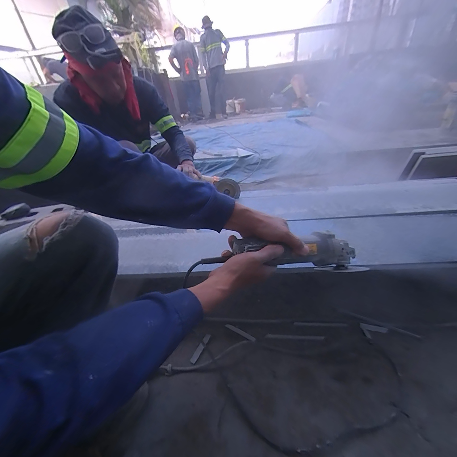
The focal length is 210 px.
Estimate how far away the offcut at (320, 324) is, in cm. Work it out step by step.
Opposite edges: (293, 323), (347, 325)
Real span ≈ 15.4 cm
Apparent span = √((347 - 293)² + (325 - 323)²) = 54 px
Depth = focal length · real span / apparent span = 210 · 15.4 / 54 = 59.9 cm
